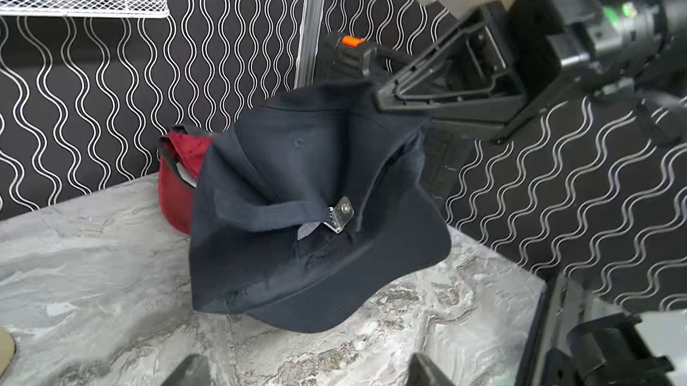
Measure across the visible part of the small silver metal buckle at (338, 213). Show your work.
Real size ≈ 2.4 cm
Edges: (329, 227), (349, 200)
Size in the image = √((349 - 329)² + (227 - 200)²) = 34 px
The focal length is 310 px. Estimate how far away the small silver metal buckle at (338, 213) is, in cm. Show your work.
Distance from the camera = focal length · real size / size in the image = 310 · 2.4 / 34 = 21.9 cm
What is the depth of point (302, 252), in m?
0.233
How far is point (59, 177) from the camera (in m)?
0.546
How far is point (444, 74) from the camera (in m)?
0.205
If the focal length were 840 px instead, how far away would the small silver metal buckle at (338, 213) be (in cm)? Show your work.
Distance from the camera = focal length · real size / size in the image = 840 · 2.4 / 34 = 59.3 cm
